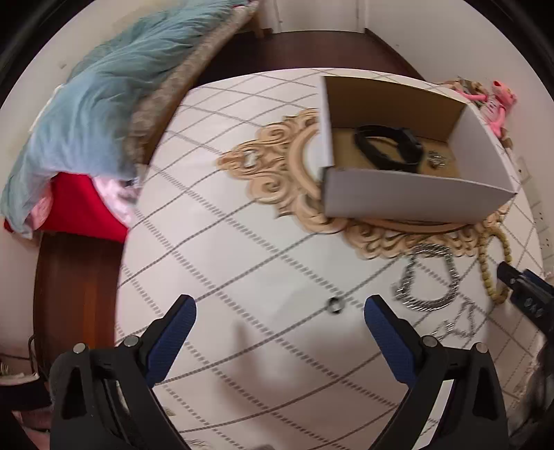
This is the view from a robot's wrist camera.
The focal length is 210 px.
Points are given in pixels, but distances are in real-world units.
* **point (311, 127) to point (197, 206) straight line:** 6.2 inches
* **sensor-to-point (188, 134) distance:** 10.0 inches
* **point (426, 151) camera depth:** 7.5 inches
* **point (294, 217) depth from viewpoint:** 7.4 inches
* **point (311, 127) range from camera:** 8.9 inches
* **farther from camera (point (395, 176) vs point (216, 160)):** point (216, 160)
